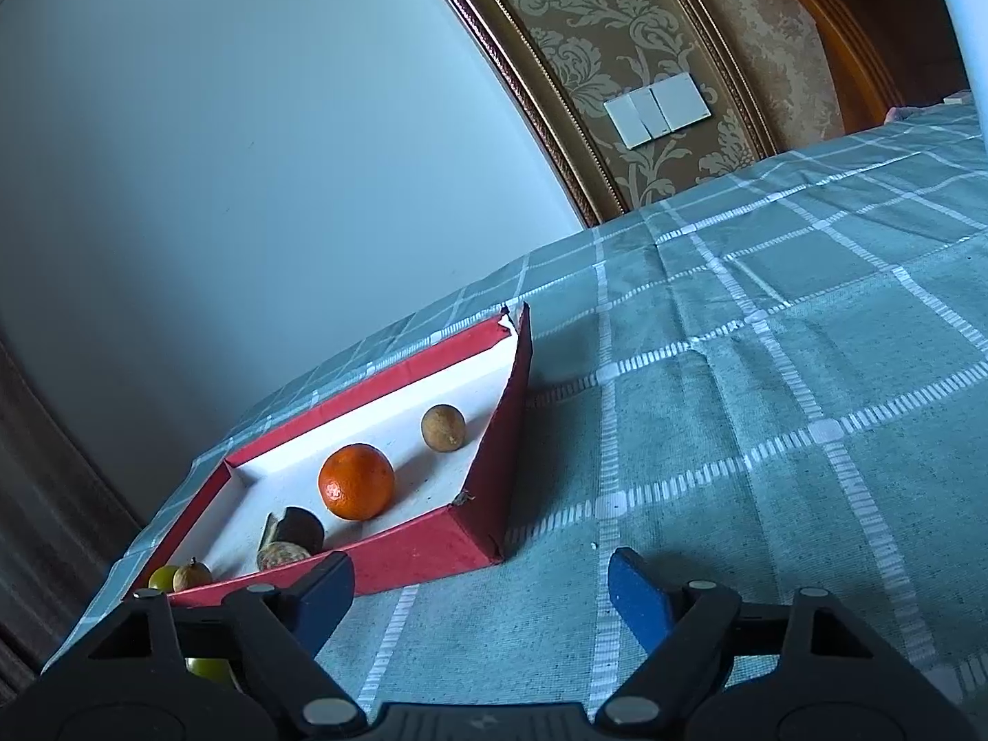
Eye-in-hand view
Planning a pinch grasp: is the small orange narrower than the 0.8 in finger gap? Nope
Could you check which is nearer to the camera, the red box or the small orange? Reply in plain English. The closer one is the red box.
